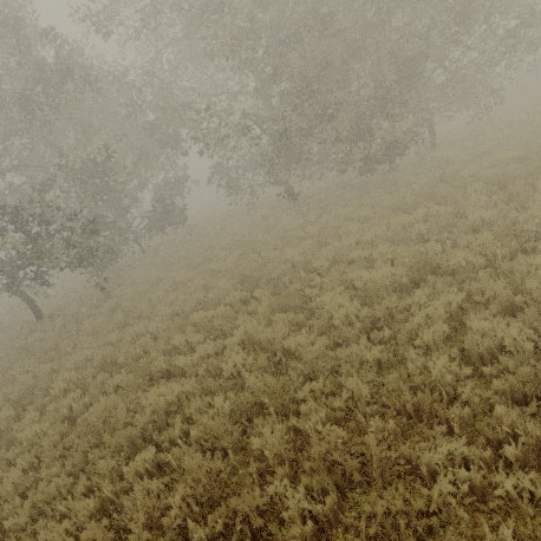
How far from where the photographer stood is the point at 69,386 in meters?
8.46

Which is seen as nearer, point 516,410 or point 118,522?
point 516,410

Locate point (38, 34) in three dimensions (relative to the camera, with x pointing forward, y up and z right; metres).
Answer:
(13.06, 8.24, -8.19)

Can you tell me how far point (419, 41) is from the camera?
48.0 ft

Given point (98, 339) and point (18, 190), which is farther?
point (18, 190)

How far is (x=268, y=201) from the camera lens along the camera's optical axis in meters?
23.9

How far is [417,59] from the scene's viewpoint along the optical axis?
1672 cm

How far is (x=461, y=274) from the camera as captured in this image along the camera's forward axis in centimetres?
758

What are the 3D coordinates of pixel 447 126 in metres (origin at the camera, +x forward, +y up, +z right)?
(24.97, 8.67, 10.62)

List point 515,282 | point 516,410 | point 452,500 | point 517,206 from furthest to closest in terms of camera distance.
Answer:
point 517,206 > point 515,282 > point 516,410 > point 452,500

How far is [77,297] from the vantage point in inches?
758

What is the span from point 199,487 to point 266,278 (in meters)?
7.61

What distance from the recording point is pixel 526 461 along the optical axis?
3845 mm

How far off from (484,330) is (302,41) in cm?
1485

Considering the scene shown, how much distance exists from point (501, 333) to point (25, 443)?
27.4 ft

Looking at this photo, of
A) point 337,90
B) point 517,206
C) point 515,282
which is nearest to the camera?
point 515,282

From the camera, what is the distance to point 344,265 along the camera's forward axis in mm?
9615

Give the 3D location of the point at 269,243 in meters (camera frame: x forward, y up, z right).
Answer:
(15.62, 1.04, -0.10)

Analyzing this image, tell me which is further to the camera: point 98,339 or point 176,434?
point 98,339

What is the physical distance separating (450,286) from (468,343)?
1.89 meters

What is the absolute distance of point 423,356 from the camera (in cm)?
574

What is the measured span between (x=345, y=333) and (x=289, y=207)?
13699 mm

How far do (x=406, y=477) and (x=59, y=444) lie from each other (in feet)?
19.9
